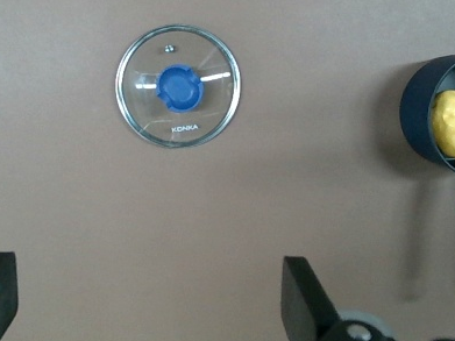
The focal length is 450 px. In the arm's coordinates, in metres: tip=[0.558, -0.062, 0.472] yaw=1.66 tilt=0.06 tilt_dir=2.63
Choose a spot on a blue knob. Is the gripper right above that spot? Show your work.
Blue knob: pixel (178, 83)
Going straight down, the gripper lands at: (160, 142)
Error right in the image ~ 0.025 m
Error up in the image ~ 0.082 m
Image right, in the arm's axes = (cos(yaw), sin(yaw)) = (cos(1.66), sin(1.66)) = (-0.089, 0.996)
Image up, in the arm's axes = (-sin(yaw), cos(yaw)) = (-0.996, -0.089)
Move = error right * image right + error up * image up = 0.025 * (-0.089, 0.996) + 0.082 * (-0.996, -0.089) = (-0.084, 0.018) m
New position = tip + move = (0.558, -0.062) + (-0.084, 0.018) = (0.474, -0.044) m
Distance to move = sqrt((-0.084)**2 + 0.018**2) = 0.086 m
Lined up (within 0.02 m)? 0.086 >= 0.02, so no
